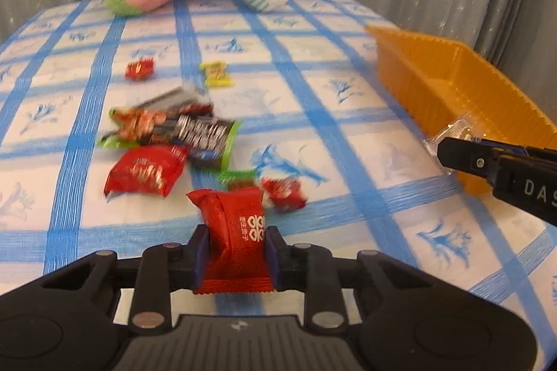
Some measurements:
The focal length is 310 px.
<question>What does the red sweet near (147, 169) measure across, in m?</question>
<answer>Something like 0.034m.</answer>
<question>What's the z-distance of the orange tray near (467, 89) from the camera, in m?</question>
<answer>The camera is 0.374m from the orange tray near (467, 89).</answer>
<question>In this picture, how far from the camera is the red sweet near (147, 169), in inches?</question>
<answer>7.9in, roughly.</answer>
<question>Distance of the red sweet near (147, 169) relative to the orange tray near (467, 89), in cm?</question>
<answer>Just about 46.6cm.</answer>
